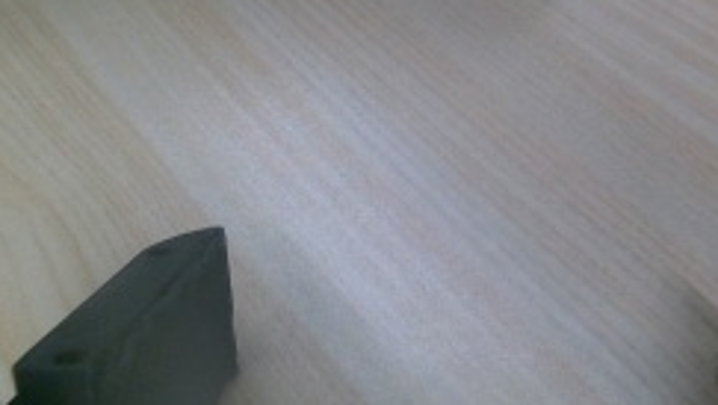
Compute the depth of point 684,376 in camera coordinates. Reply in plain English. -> It's 3.7 in away.
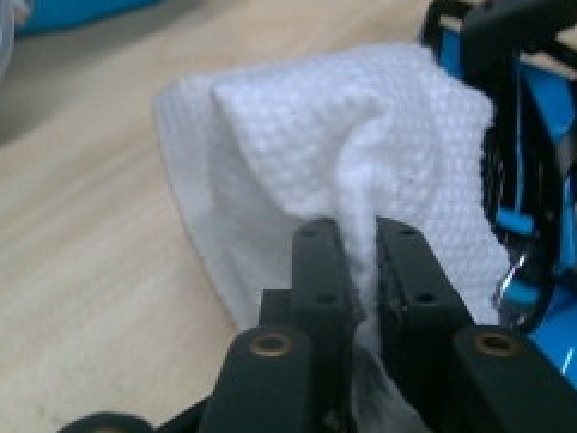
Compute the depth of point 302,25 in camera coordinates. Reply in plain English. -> It's 8.0 in away.
